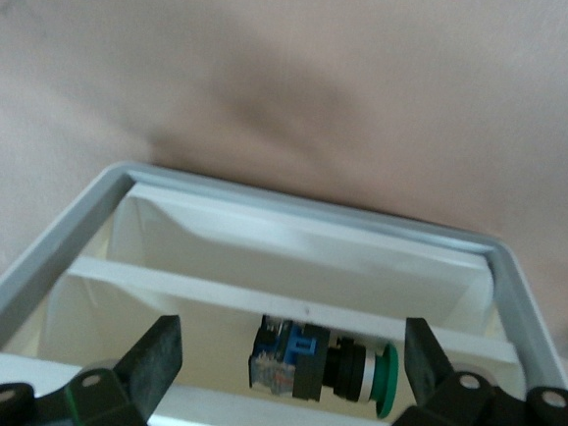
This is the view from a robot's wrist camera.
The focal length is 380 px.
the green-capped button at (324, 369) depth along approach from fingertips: 0.031 m.
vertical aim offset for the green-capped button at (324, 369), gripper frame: 0.032 m down.
